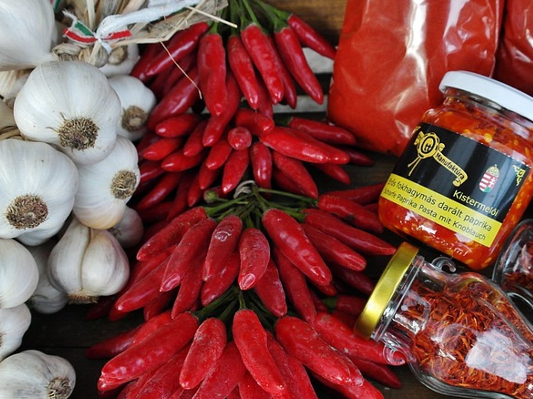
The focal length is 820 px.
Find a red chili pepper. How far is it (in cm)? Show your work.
Location: (150, 351)
Endpoints: (99, 383), (197, 321)
Size in the image = sqrt((197 - 99)^2 + (383 - 321)^2) = 116 px
True size: about 4.8 cm
Depth = focal length * true size / size in the image = 820 * 4.8 / 116 = 33.9 cm
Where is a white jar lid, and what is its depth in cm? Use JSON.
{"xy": [508, 100], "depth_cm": 34.9}
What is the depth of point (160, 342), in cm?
33.9
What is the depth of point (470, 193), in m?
0.352
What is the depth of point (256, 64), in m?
0.437
